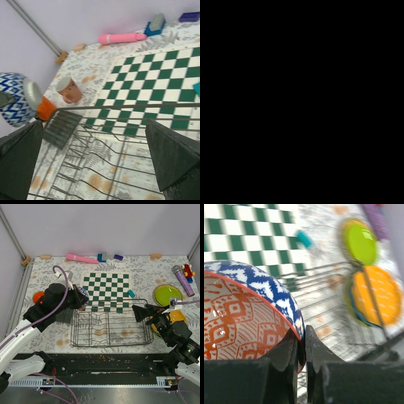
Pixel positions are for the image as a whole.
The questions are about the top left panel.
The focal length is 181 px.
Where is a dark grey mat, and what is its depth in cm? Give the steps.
Pixel: (62, 126)
Opposite edges: (50, 143), (69, 111)
Apparent span = √((69 - 50)² + (143 - 111)²) = 37 px
Actual span ≈ 12.3 cm
Distance from the camera = focal length × actual span / apparent span = 181 × 12.3 / 37 = 60.2 cm
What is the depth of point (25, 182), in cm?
11.3
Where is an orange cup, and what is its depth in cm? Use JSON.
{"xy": [46, 109], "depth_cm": 66.5}
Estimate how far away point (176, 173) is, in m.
0.093
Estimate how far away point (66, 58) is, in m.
0.970
